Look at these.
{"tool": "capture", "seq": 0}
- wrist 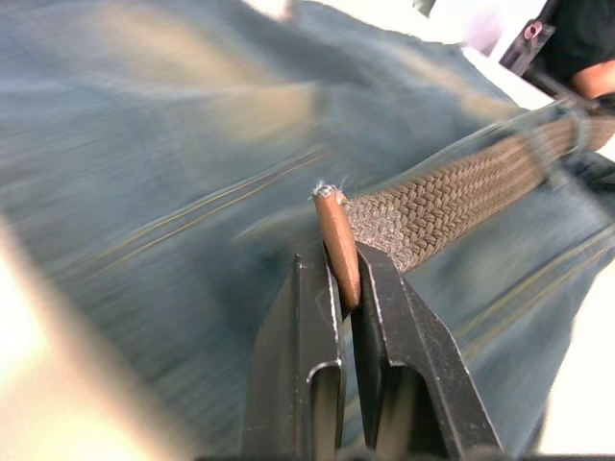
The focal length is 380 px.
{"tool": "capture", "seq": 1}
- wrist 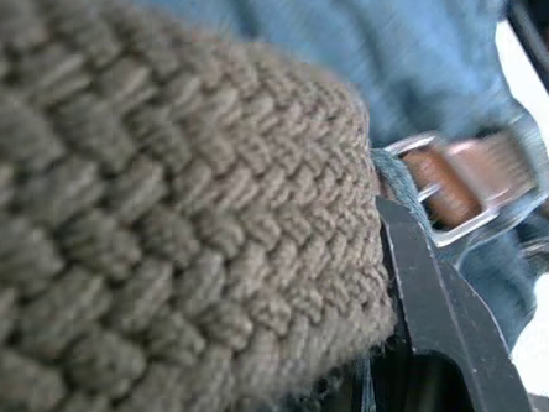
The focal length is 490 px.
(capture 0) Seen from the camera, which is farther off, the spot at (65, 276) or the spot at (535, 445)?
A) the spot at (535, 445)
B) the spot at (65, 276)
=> A) the spot at (535, 445)
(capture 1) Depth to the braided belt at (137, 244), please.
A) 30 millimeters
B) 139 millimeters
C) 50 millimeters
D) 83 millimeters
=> C) 50 millimeters
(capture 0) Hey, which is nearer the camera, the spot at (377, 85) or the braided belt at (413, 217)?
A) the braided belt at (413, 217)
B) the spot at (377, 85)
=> A) the braided belt at (413, 217)
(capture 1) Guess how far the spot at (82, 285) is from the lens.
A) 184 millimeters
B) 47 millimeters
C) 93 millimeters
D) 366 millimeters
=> B) 47 millimeters
